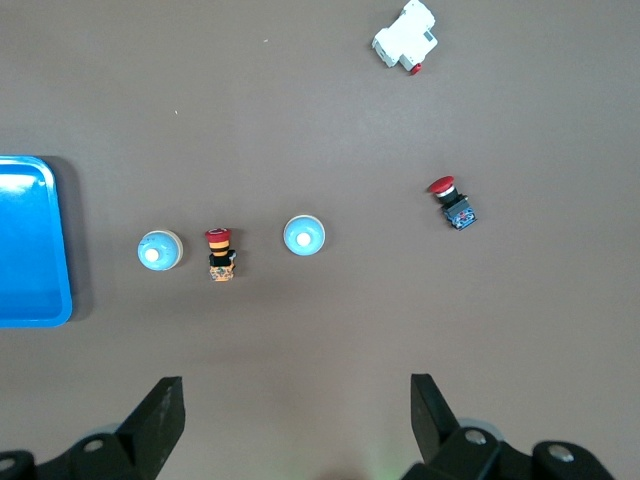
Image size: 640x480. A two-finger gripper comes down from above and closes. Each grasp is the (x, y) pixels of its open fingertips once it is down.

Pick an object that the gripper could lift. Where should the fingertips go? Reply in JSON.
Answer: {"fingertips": [[435, 212], [468, 192]]}

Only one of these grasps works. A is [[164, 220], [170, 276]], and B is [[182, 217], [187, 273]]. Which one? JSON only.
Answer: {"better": "A", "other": "slips"}

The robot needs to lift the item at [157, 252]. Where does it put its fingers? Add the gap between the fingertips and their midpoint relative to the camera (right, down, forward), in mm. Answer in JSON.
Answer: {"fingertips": [[148, 225], [177, 270]], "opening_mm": 81, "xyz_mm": [-247, 10, 599]}

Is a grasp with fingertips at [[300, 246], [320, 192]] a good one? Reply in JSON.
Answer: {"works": false, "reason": "finger_hits_object"}

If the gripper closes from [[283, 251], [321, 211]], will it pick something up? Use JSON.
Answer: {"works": true}

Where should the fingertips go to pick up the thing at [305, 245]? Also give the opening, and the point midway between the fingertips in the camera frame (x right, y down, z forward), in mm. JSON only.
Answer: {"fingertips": [[278, 228], [330, 239]], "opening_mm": 81, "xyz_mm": [-28, -11, 595]}

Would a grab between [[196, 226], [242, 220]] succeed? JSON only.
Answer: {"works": false, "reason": "slips"}

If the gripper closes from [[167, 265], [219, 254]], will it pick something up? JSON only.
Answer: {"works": false, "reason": "finger_hits_object"}

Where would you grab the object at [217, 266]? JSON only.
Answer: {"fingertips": [[206, 254], [243, 251]]}

